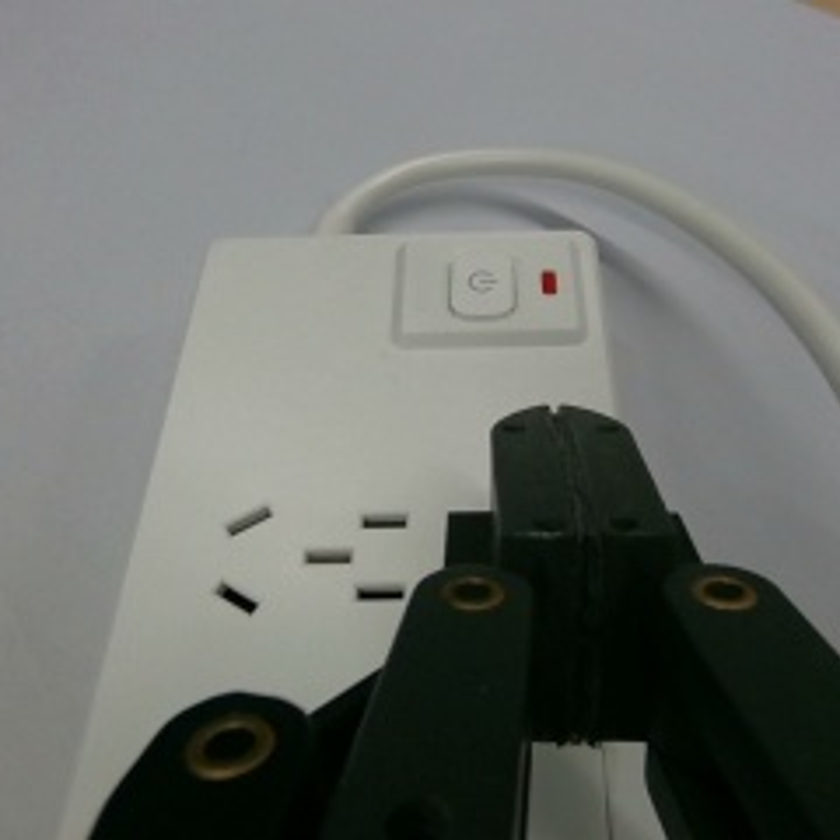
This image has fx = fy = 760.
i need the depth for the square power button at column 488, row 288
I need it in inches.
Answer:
6.1 in
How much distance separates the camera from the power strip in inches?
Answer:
5.9 in
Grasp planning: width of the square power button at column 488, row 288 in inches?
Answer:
1.5 in
